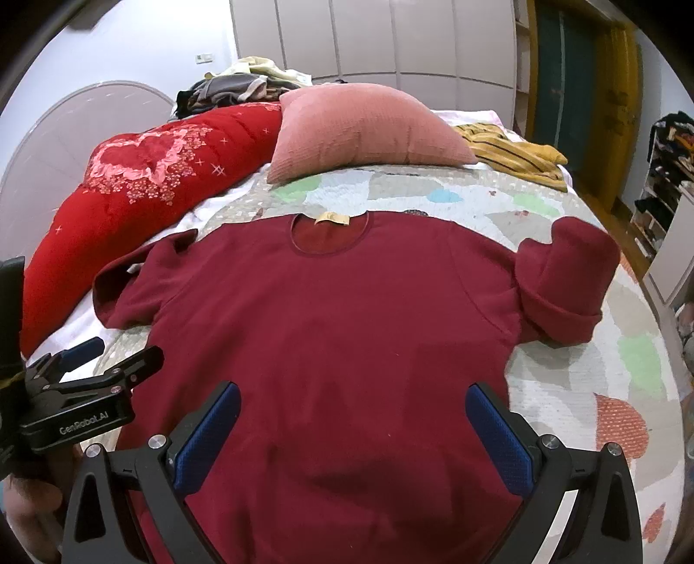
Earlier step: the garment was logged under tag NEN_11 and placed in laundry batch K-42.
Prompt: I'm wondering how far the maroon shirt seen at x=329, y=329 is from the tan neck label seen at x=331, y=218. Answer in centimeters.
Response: 18.3 cm

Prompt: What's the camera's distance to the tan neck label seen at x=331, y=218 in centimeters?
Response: 34.7 cm

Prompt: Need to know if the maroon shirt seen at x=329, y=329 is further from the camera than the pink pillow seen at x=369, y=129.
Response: no

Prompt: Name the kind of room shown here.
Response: A bedroom.

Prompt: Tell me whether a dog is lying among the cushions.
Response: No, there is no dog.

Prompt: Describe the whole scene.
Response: A maroon top is spread out on a bed with a patterned cover, its sleeves folded or bunched at the sides. Behind it are a red decorated pillow, a pink pillow and some piled clothes or fabric. Black gripper arms with blue pads reach in from the bottom, and a hand is visible at the lower left.

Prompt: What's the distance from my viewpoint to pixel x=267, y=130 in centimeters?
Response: 54.2 cm

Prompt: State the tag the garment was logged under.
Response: The garment was logged under tag NEN_11.

